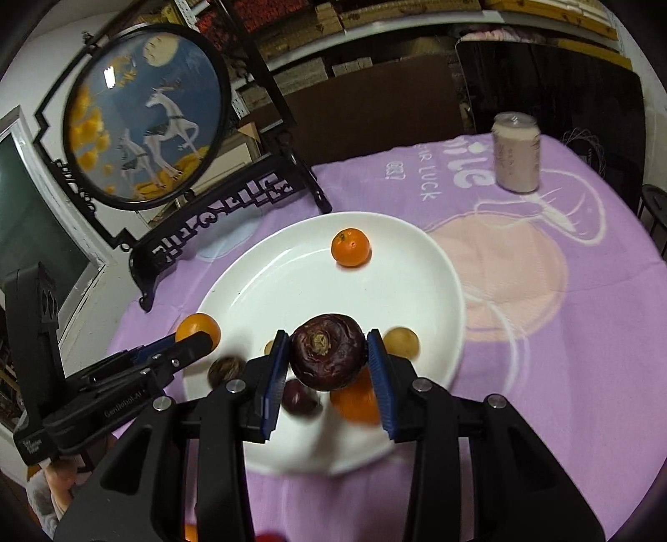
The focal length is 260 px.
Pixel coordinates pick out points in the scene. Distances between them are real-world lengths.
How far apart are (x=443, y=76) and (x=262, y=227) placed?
0.843 m

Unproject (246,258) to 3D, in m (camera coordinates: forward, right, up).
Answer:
(0.295, -0.100, 0.016)

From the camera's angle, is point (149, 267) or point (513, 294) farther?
point (149, 267)

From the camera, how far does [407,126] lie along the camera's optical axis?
83.0 centimetres

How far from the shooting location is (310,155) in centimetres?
102.4

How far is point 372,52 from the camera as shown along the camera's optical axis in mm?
713

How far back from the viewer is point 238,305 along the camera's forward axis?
27.9 centimetres

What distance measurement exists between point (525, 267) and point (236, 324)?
29.7 cm

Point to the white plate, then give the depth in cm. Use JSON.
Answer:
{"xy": [266, 275], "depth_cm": 29.3}

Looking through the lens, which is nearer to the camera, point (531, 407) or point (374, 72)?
point (531, 407)

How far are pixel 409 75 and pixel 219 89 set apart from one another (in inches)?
29.50

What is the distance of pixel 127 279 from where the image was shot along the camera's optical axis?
1.022 meters

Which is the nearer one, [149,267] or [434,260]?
[434,260]

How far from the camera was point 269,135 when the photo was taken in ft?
1.115

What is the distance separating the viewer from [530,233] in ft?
0.665

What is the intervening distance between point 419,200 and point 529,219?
14.2 cm

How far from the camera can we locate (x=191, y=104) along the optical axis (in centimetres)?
27.0

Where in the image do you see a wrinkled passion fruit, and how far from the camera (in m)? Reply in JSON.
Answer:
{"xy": [329, 351], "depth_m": 0.116}

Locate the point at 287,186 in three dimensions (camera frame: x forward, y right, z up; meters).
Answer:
(0.408, -0.071, 0.142)
